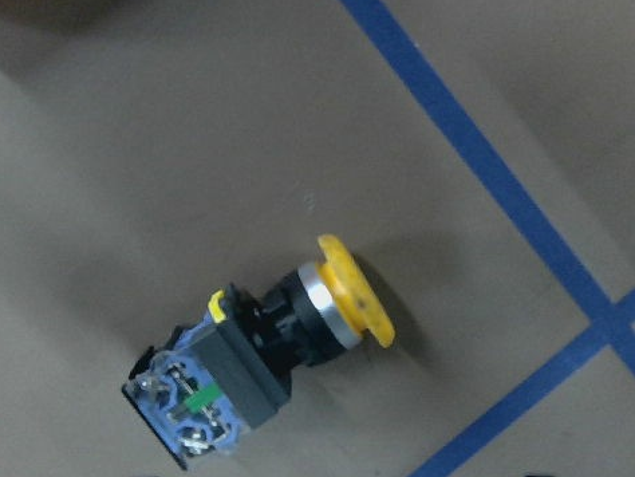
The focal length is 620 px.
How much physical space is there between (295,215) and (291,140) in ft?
0.080

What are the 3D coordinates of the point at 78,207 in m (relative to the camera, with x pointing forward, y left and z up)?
(0.198, 0.077, 0.010)

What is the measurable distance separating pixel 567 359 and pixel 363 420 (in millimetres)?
74

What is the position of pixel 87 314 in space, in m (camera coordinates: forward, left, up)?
(0.203, 0.076, -0.025)

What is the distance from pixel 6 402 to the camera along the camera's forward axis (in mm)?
204

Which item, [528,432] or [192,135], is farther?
[528,432]

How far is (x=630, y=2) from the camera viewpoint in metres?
0.204

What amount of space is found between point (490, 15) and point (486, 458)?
15.1 cm

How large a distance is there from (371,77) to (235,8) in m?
0.048

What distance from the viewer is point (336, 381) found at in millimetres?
212

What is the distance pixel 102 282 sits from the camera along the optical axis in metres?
0.202

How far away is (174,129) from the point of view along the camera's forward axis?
198mm

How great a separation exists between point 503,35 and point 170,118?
0.109 meters

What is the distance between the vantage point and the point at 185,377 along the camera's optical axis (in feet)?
0.589

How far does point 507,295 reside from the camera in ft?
0.699

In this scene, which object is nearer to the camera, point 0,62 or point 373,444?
point 0,62

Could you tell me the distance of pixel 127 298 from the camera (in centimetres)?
20.3

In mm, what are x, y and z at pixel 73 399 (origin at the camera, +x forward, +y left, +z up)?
(206, 83, -55)

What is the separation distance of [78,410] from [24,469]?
2.9cm

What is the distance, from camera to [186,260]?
0.203 m
